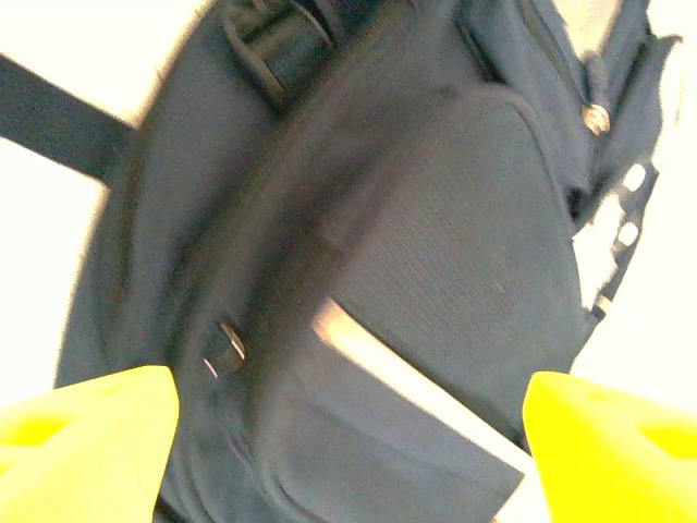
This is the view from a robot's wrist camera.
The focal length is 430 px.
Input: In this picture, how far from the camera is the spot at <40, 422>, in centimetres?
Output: 7.1 cm from the camera.
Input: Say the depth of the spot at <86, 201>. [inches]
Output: It's 6.2 in away.
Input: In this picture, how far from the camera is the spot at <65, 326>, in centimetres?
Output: About 16.2 cm from the camera.
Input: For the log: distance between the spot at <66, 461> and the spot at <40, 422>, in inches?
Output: roughly 0.6 in
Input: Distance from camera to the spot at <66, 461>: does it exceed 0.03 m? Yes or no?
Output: Yes.
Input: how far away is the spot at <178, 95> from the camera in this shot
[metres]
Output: It's about 0.170 m away.
